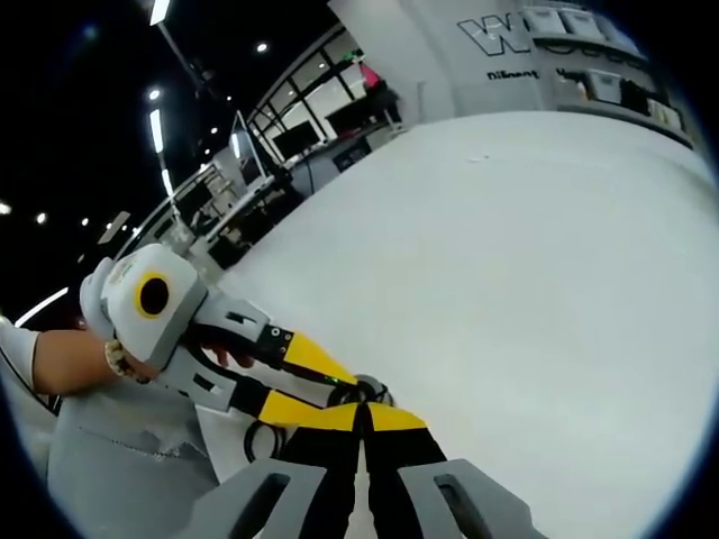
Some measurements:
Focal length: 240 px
For this image, determine the depth of pixel (554, 197). Round it.
Answer: It's about 19 cm away.
What's the length of the vector from pixel (495, 246) to pixel (353, 420)? Round it.
Answer: That's roughly 19 cm.
How far is pixel (297, 273) to pixel (524, 167)? Round it.
Answer: About 38 cm apart.
Report the depth value at pixel (495, 246). Round it.
Answer: The depth is 19 cm.
What depth does the camera see pixel (379, 133) at? Round it.
Answer: I'd say 194 cm.
closest to cam between pixel (485, 226) and pixel (297, 273)?
Answer: Should be pixel (485, 226).
Compute the depth of pixel (353, 420) in camera coordinates. Round it.
Answer: Depth: 8 cm.
Between pixel (379, 133) and pixel (554, 197), what's the distance? Round it.
Answer: Around 223 cm, point to point.
